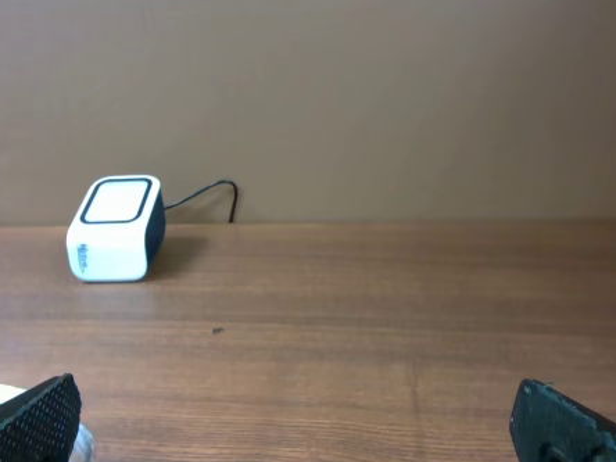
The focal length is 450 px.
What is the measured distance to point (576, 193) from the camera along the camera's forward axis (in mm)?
610

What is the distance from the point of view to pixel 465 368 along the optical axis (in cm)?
36.3

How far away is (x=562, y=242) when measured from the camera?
1.818ft

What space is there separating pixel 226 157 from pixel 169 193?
0.10m

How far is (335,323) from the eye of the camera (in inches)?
16.52

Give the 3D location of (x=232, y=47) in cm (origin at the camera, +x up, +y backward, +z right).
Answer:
(22.4, -54.9, -9.3)

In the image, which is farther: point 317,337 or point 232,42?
point 232,42

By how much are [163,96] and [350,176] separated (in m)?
0.27

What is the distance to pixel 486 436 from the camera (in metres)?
0.30

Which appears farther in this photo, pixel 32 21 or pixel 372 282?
pixel 32 21

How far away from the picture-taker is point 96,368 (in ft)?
1.22

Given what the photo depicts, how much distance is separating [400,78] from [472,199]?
0.631 ft

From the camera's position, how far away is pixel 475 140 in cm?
58.5

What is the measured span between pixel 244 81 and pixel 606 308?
1.534 ft

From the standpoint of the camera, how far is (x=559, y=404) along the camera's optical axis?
0.08m

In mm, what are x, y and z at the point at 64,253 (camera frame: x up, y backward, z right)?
(-29, -569, -314)

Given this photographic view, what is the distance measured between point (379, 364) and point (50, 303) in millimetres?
346

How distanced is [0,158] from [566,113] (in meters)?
0.76

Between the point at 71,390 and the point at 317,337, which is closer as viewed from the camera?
the point at 71,390

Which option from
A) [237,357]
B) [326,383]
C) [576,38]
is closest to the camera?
[326,383]

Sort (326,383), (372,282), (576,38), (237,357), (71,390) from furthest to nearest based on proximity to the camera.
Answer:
(576,38) > (372,282) > (237,357) > (326,383) > (71,390)

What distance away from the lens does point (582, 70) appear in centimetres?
54.3

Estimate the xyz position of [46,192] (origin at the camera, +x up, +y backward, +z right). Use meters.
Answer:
(0.057, -0.643, -0.382)
